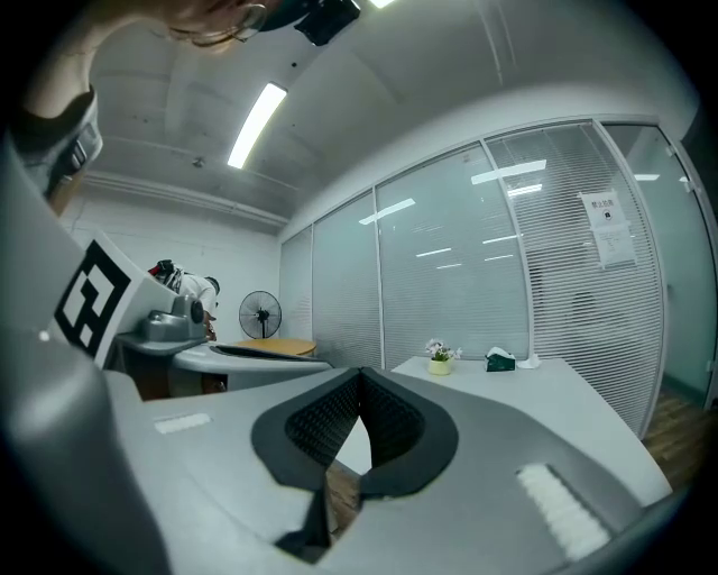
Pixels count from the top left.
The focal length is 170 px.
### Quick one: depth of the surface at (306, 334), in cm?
Its depth is about 210.7 cm.

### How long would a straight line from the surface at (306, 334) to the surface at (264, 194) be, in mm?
That's roughly 2485 mm.

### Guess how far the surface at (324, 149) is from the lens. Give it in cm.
Somewhere near 206.5 cm.

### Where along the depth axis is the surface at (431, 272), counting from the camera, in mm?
It's about 1139 mm away.

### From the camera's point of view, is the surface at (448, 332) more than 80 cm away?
Yep.

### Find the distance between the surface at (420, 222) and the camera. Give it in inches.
It's 47.6 in away.

